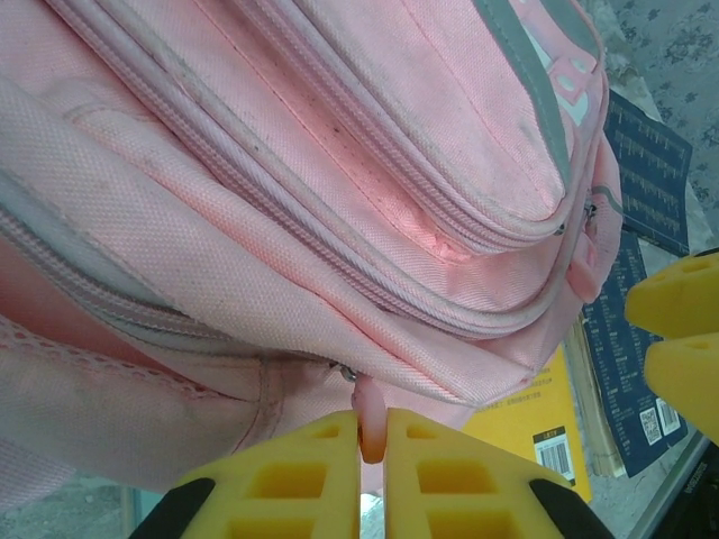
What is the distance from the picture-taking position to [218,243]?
0.088 metres

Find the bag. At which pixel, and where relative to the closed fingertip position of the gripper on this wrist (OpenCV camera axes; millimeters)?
(337, 168), offset (-9, -62, 24)

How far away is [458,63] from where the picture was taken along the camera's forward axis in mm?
131

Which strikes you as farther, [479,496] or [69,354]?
[69,354]

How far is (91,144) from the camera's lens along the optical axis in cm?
8.1

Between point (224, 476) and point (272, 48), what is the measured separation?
94 mm

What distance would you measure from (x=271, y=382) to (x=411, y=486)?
2.41 inches

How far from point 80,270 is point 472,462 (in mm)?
81

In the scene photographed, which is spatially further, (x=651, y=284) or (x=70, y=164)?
(x=651, y=284)

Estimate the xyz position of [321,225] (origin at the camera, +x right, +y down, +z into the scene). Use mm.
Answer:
(-10, -11, 107)

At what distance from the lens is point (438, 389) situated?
0.111 m

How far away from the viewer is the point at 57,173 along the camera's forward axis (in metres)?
0.077

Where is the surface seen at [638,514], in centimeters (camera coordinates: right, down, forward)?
(21.4, 19.1, 34.0)

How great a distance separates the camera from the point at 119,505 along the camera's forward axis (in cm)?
17.9

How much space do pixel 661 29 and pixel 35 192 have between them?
70.8 centimetres

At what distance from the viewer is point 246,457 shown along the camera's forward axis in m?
0.070

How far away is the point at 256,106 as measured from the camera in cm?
10.4

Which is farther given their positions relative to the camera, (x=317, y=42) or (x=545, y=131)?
(x=545, y=131)
